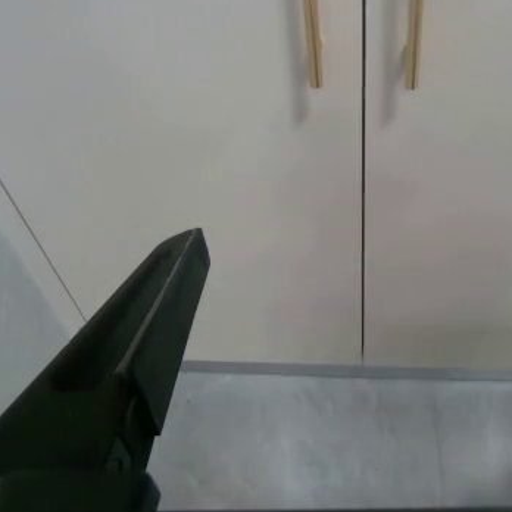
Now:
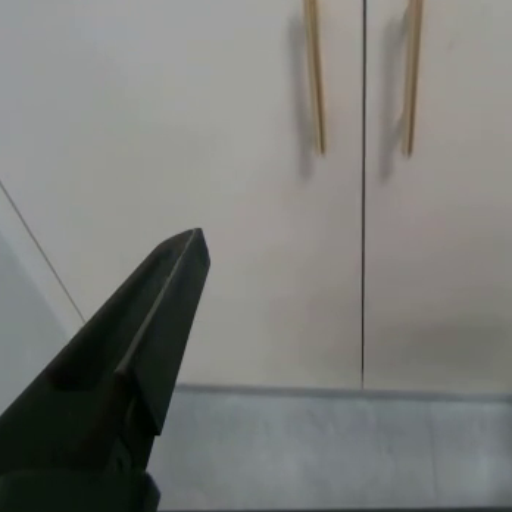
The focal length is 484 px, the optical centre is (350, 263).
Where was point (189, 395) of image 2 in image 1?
[187, 372]
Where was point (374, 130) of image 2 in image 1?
[376, 62]
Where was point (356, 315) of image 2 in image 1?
[357, 282]
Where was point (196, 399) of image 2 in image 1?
[193, 376]
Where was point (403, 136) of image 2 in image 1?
[408, 69]
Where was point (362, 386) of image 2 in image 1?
[362, 362]
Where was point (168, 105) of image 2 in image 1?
[154, 38]
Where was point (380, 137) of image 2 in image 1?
[383, 71]
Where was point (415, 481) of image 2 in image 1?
[419, 463]
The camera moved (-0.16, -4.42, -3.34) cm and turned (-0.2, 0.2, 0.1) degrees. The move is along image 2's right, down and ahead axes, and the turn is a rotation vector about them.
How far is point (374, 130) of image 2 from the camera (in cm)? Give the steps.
In image 1: (376, 62)
Lens distortion: small
Without the rotation = (376, 62) rotated by (0.2, -0.2, -0.1) degrees = (374, 60)
Parallax in y = 60 - 130 = -70 px
Pixels from centre = 60 - 263 = -203 px
Depth = (focal length * move down - pixels from centre * move ahead) / parallax = (484 * (-4.42) - (-203) * (-3.34)) / (-70) = (-2139.28 - 678.02) / (-70) = -2817.3 / (-70) = 40.2 cm
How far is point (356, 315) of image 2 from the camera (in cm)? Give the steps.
In image 1: (357, 282)
Lens distortion: small
Without the rotation = (357, 282) rotated by (0.2, -0.2, -0.1) degrees = (355, 280)
Parallax in y = 280 - 315 = -35 px
Pixels from centre = 280 - 263 = 17 px
Depth = (focal length * move down - pixels from centre * move ahead) / parallax = (484 * (-4.42) - 17 * (-3.34)) / (-35) = (-2139.28 - (-56.78)) / (-35) = -2082.5 / (-35) = 59.5 cm
